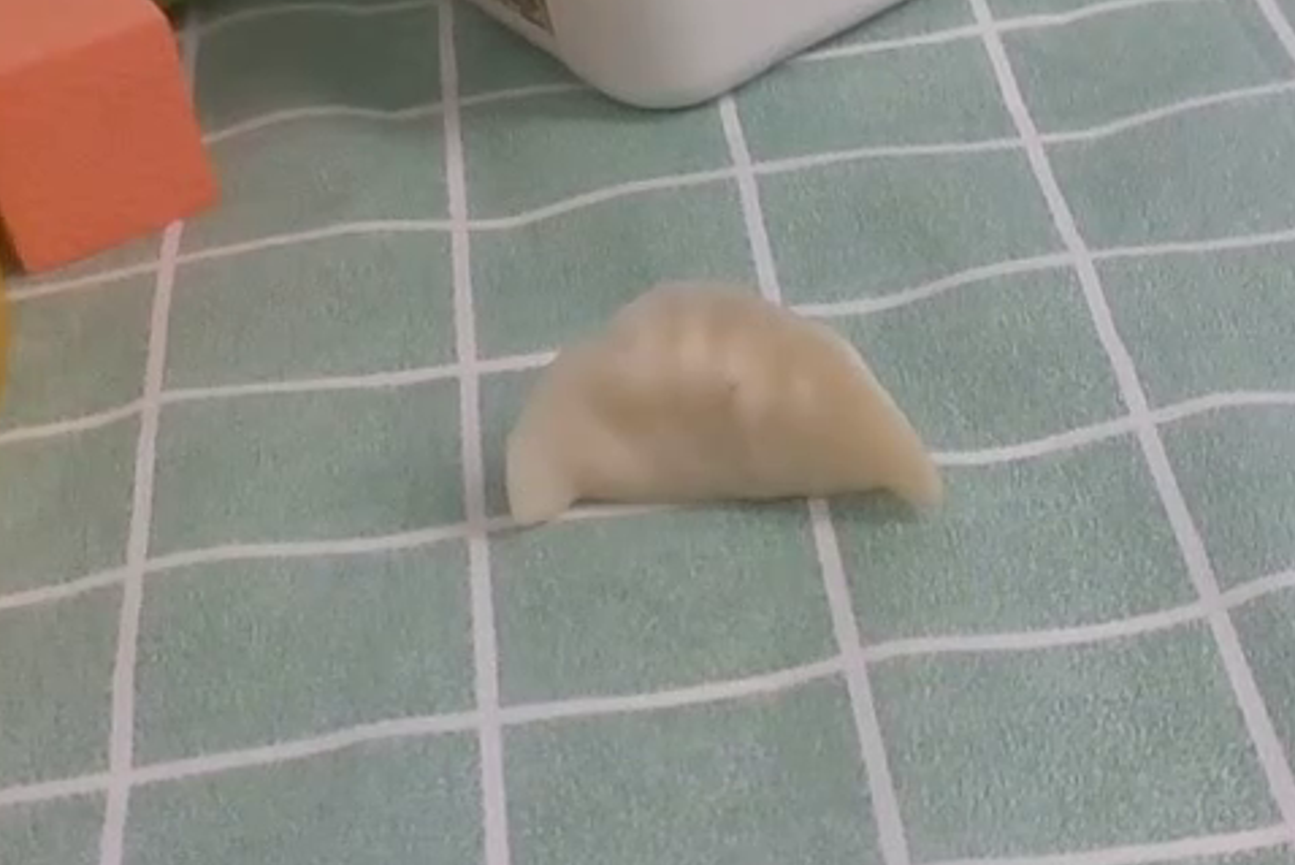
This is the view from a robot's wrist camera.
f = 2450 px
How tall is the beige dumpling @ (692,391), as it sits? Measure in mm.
I'd say 23 mm.
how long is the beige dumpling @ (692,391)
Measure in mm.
close to 50 mm
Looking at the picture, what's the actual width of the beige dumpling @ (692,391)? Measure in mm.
About 29 mm, judging by the image.
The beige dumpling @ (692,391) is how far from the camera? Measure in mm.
Its depth is about 334 mm.
